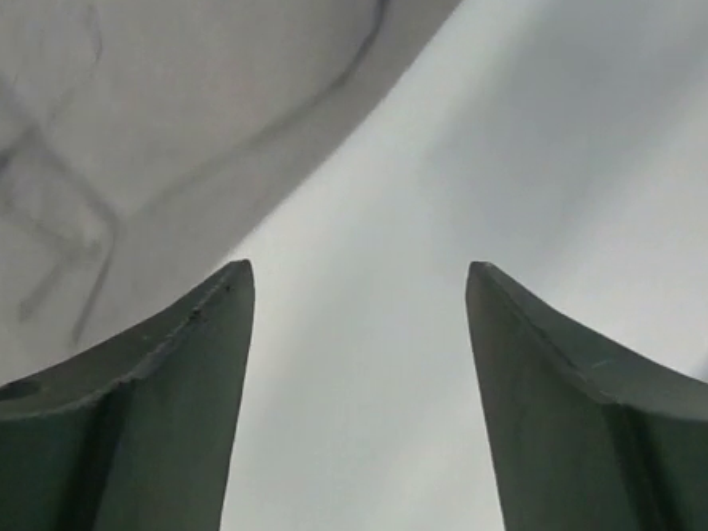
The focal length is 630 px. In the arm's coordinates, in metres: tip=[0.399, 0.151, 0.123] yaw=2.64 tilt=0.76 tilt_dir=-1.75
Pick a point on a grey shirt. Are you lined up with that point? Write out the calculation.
Grey shirt: pixel (134, 8)
Where the gripper would land if it went straight down: (431, 190)
Error right in the image ≈ -0.125 m
Error up in the image ≈ 0.073 m
Image right, in the arm's axes = (cos(yaw), sin(yaw)) = (cos(2.64), sin(2.64)) = (-0.877, 0.481)
Image up, in the arm's axes = (-sin(yaw), cos(yaw)) = (-0.481, -0.877)
Move = error right * image right + error up * image up = -0.125 * (-0.877, 0.481) + 0.073 * (-0.481, -0.877) = (0.075, -0.124) m
New position = tip + move = (0.399, 0.151) + (0.075, -0.124) = (0.474, 0.027) m
Length of the move = sqrt(0.075^2 + (-0.124)^2) = 0.145 m
Lined up (within 0.02 m)? 0.145 >= 0.02, so no
